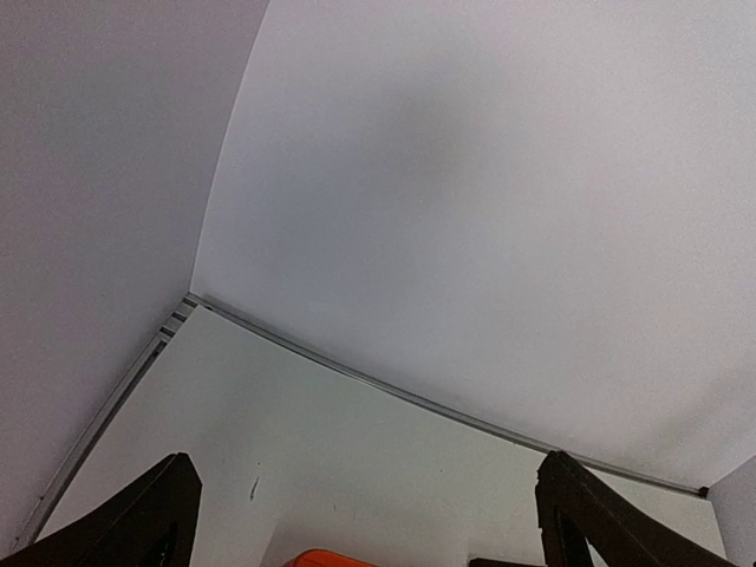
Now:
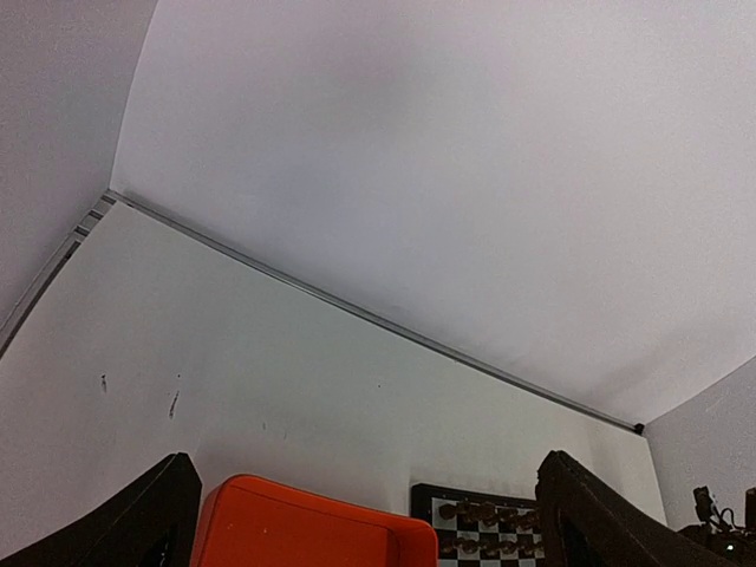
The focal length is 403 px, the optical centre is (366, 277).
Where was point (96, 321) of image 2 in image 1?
[183, 414]
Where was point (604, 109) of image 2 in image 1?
[636, 199]
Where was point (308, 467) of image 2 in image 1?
[374, 544]
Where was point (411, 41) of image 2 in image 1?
[456, 160]
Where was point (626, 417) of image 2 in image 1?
[689, 481]
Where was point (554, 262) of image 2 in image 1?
[603, 345]
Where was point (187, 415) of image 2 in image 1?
[265, 497]
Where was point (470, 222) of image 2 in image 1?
[522, 317]
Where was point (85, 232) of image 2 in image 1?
[170, 332]
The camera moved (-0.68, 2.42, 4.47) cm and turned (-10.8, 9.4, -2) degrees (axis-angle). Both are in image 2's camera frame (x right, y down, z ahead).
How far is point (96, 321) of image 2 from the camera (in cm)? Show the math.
In image 1: (183, 414)
Lens distortion: too large to triangulate
Depth ~ 30.0 cm
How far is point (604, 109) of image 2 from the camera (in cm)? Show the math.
In image 1: (636, 199)
Lens distortion: too large to triangulate
Depth ~ 31.6 cm
